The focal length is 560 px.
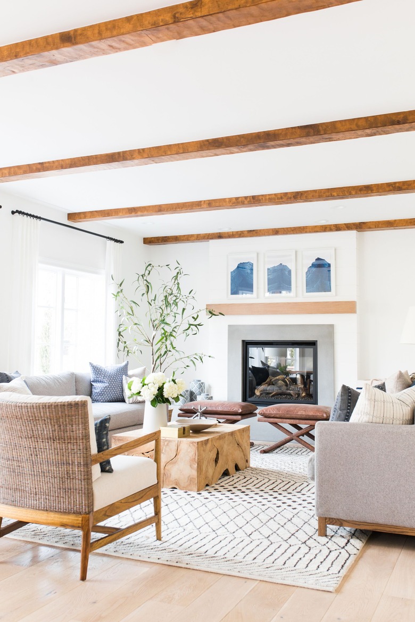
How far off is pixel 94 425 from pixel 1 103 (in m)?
2.19

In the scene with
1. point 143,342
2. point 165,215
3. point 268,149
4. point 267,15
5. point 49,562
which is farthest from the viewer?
point 143,342

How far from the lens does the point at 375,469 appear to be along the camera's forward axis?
3.10 metres

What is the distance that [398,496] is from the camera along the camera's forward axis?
3.05m

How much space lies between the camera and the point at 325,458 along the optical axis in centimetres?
321

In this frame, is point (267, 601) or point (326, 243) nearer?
point (267, 601)

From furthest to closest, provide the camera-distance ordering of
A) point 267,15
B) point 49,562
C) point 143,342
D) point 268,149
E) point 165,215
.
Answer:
point 143,342 > point 165,215 > point 268,149 > point 49,562 > point 267,15

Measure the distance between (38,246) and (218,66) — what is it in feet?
11.7

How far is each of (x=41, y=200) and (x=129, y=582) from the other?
4510mm

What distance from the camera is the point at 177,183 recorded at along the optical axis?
17.6 feet

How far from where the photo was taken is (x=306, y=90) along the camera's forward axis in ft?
11.0

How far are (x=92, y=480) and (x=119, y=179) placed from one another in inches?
130

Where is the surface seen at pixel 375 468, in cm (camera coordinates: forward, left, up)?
(310, -93, -87)

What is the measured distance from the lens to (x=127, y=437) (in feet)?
14.6

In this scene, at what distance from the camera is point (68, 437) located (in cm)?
264

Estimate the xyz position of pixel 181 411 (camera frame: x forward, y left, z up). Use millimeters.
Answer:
(6336, 298, -1139)

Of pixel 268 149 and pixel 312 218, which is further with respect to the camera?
pixel 312 218

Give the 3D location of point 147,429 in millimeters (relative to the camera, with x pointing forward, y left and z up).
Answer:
(4391, 473, -931)

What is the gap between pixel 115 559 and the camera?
2.88 meters

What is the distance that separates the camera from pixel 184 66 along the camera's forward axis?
3062 mm

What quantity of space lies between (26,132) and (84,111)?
62 centimetres

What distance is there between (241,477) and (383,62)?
128 inches

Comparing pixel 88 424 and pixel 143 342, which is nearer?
pixel 88 424
